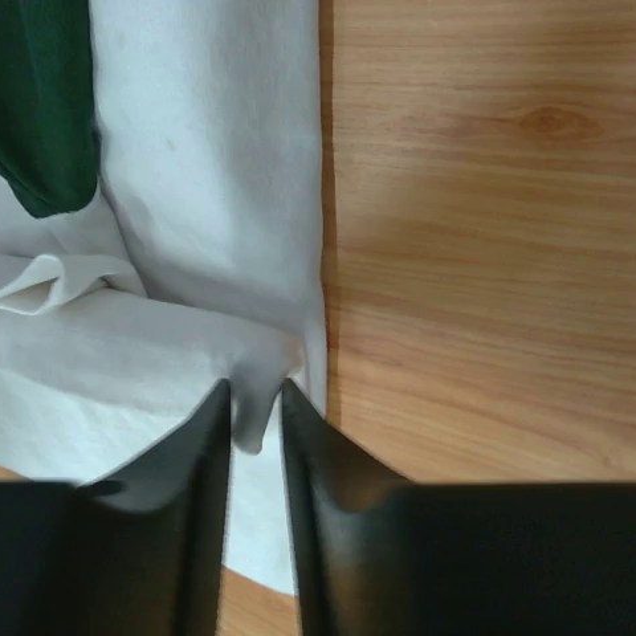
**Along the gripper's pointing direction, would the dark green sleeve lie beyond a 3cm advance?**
Yes.

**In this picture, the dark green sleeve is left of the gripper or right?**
Left.

